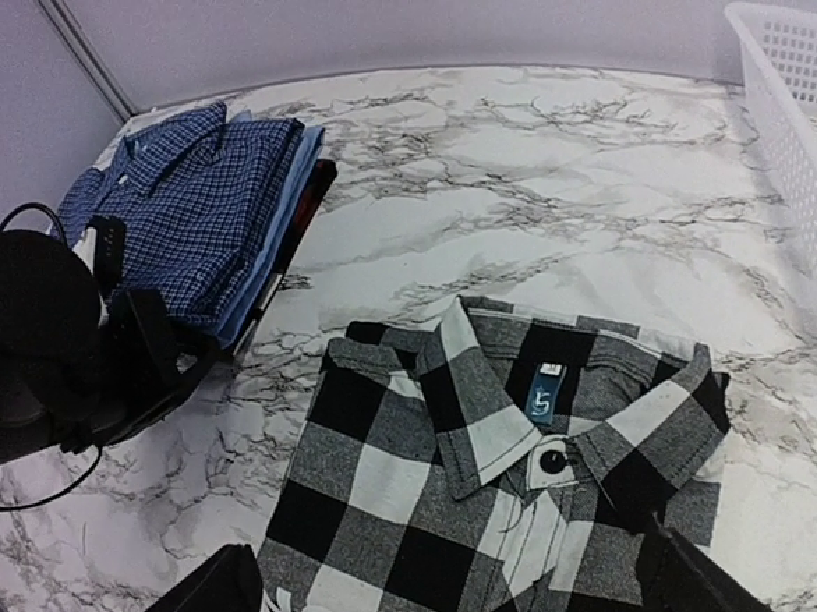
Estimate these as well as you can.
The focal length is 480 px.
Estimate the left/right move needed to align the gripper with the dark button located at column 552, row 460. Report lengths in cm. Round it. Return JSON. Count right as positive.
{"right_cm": 6}
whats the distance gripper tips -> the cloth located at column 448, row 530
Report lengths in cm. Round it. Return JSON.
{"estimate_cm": 14}
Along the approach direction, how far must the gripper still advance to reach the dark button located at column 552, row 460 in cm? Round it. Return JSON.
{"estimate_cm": 11}
